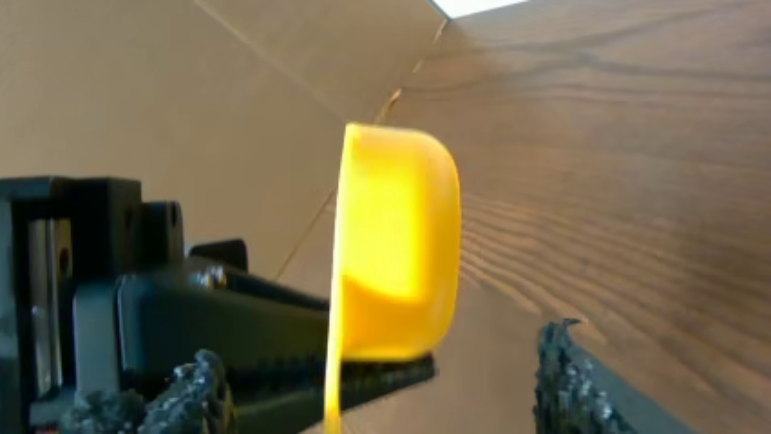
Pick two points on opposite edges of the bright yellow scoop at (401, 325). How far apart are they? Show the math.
Real span: about 2.7 cm
Edge pixels: (330, 321), (446, 329)
Span in pixels = sqrt((446 - 330)^2 + (329 - 321)^2) = 116 px
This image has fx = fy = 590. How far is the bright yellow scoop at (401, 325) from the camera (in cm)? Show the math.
Distance from the camera = focal length * real span / span in pixels = 590 * 2.7 / 116 = 13.7 cm
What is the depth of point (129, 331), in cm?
12.7
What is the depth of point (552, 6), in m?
0.669
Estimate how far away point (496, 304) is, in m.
0.468
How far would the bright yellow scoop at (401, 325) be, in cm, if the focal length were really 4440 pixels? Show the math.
Distance from the camera = focal length * real span / span in pixels = 4440 * 2.7 / 116 = 103.3 cm
